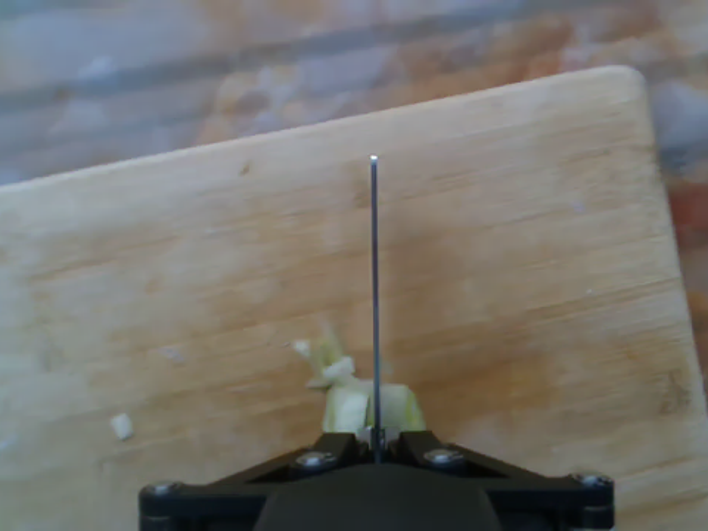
Input: Tell me the distance between the surface at 207,189 and the surface at 671,459.
Output: Straight line: 23.5 centimeters.
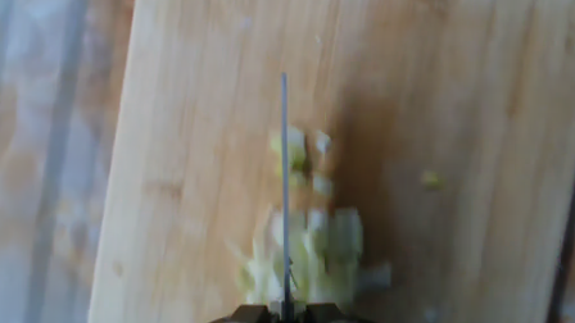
Input: Tell me the distance between the surface at 195,308 and the surface at 516,126.
Output: Straight line: 19.1 centimeters.
